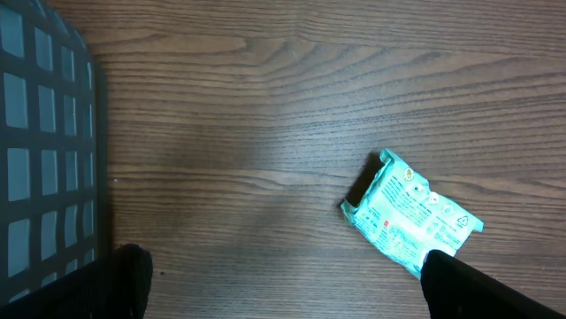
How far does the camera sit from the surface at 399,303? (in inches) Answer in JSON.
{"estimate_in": 10.8}
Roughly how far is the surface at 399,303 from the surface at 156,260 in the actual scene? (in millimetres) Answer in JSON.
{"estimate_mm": 232}
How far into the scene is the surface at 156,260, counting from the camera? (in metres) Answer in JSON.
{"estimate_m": 0.263}
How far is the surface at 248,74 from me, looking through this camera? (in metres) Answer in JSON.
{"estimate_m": 0.266}
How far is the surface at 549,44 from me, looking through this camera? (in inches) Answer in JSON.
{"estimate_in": 11.0}
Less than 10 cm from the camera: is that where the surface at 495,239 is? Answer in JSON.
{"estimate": false}
